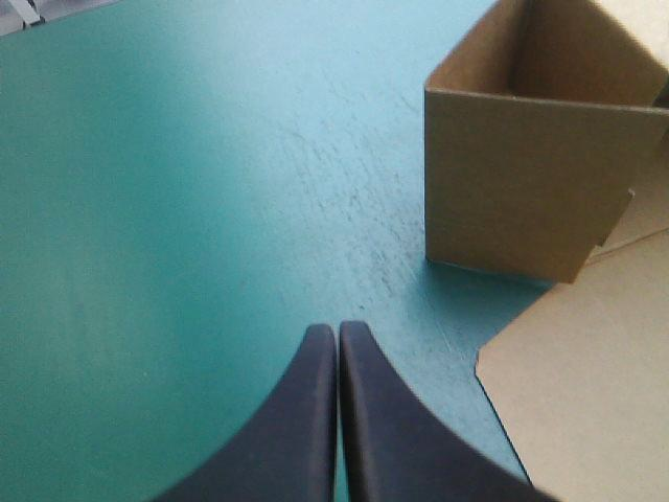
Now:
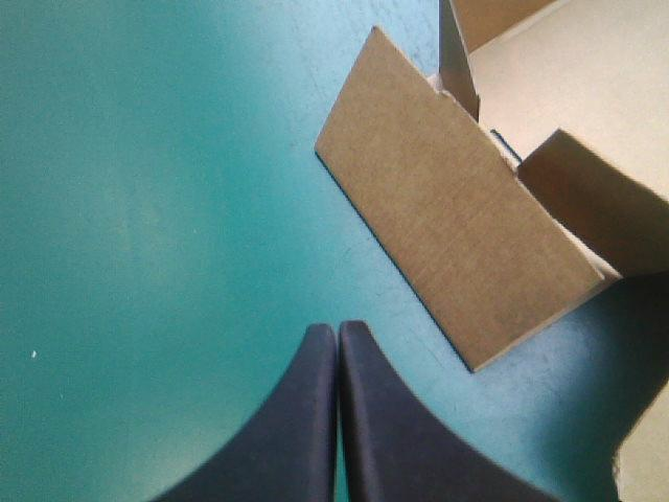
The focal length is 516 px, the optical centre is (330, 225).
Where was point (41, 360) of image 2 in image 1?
out of view
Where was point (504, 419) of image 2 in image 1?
out of view
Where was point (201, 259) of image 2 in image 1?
[156, 412]
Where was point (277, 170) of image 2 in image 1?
[231, 317]
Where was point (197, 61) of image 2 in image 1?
[153, 209]
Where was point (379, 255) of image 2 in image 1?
hidden
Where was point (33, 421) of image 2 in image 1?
out of view
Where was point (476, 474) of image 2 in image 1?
on the gripper
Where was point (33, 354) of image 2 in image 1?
out of view
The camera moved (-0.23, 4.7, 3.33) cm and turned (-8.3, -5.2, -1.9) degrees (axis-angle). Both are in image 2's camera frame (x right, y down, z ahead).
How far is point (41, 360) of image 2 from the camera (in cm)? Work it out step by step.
In image 1: out of view, so can't triangulate
Depth by eye ≈ 33.2 cm
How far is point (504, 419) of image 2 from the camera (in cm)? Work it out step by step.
In image 1: out of view, so can't triangulate
Depth by eye ≈ 27.8 cm
